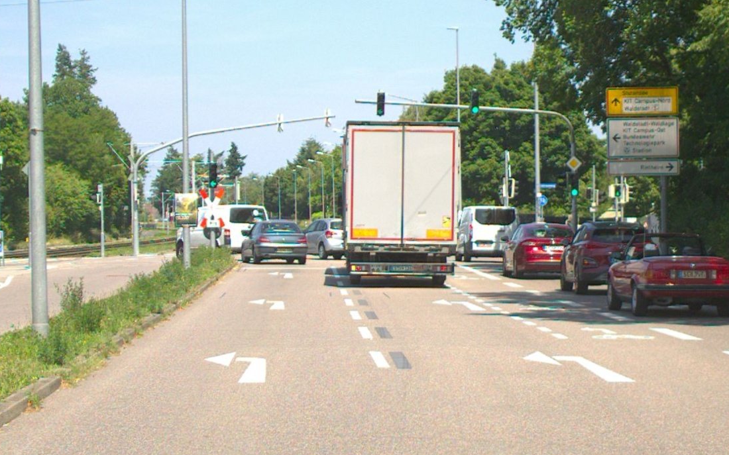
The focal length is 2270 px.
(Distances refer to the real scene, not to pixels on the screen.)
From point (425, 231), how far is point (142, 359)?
26.9 meters

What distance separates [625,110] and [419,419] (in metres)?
54.9

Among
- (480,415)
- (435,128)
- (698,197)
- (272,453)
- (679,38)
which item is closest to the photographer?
(272,453)

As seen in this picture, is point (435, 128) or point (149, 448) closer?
point (149, 448)

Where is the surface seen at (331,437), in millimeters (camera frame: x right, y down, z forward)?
(-230, 1450, 15759)

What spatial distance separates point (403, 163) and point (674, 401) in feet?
106

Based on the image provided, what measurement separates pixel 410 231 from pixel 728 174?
1940cm

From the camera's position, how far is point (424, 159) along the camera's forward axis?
51.1m

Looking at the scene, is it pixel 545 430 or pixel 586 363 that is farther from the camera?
pixel 586 363

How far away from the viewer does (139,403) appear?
18.8m

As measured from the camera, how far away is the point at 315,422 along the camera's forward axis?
55.3ft

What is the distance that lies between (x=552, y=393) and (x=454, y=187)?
103 ft

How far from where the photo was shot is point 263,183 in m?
72.9

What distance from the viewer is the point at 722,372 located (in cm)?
2259

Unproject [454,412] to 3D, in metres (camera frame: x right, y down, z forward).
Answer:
(0.71, 1.44, 17.74)

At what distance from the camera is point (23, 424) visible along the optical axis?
1658 cm

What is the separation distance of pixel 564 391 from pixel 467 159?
31385 millimetres

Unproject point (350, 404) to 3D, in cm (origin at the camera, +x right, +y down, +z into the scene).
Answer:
(-12, 144, 1855)

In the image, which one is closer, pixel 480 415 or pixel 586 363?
pixel 480 415

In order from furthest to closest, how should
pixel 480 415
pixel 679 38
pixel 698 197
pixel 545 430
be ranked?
pixel 698 197 → pixel 679 38 → pixel 480 415 → pixel 545 430

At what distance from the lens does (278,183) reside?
72.6 meters

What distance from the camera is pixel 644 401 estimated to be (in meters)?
18.8

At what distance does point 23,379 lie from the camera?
64.5 feet
